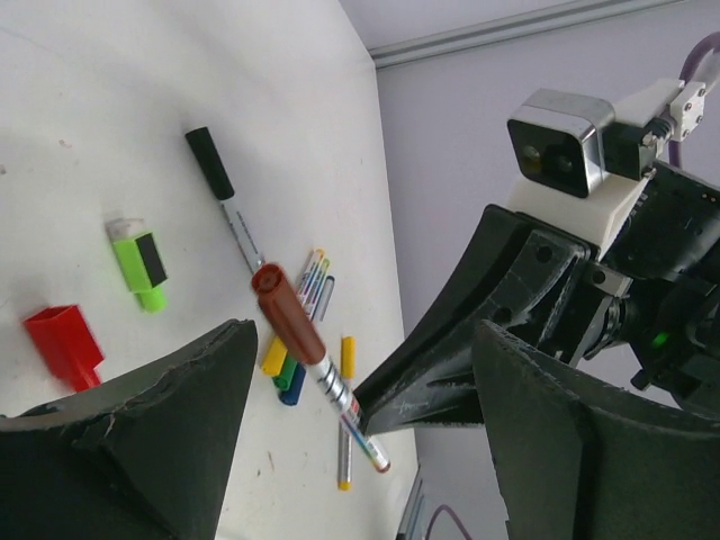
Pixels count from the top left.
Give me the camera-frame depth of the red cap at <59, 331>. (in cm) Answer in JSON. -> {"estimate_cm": 14.3}
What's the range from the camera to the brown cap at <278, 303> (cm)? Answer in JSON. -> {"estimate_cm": 13.3}
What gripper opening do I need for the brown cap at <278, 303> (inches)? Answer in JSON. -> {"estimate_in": 0.4}
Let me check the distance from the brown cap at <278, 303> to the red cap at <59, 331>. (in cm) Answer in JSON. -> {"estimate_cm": 7.5}
